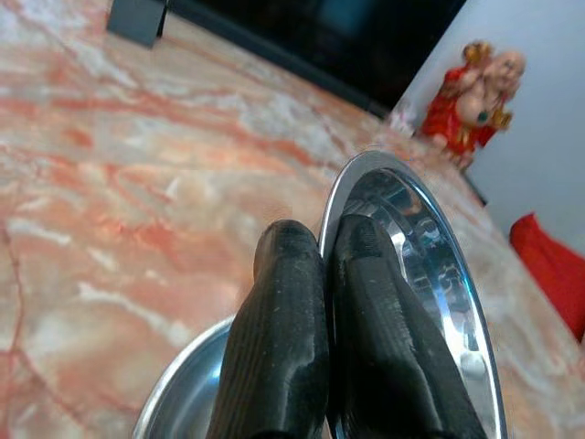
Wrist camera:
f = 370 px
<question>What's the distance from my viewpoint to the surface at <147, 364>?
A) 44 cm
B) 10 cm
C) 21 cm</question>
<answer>C</answer>
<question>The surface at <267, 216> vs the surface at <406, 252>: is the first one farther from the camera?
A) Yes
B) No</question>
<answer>A</answer>
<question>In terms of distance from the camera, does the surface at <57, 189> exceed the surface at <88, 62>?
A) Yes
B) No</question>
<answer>B</answer>
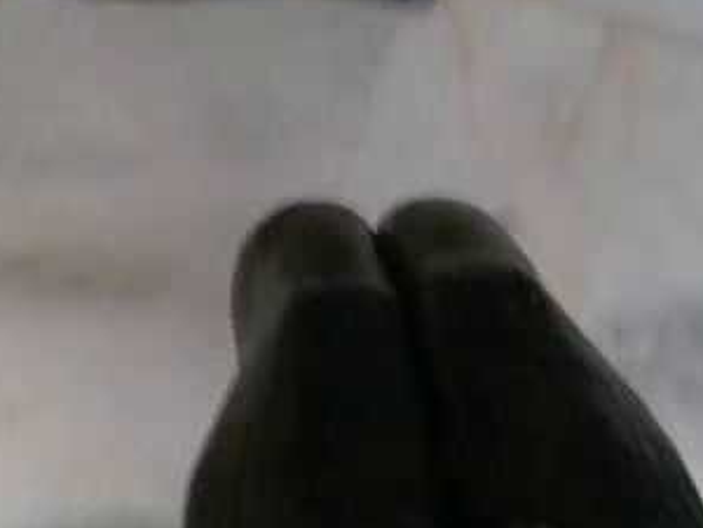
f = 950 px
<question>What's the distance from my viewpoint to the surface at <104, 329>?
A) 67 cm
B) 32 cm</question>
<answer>A</answer>
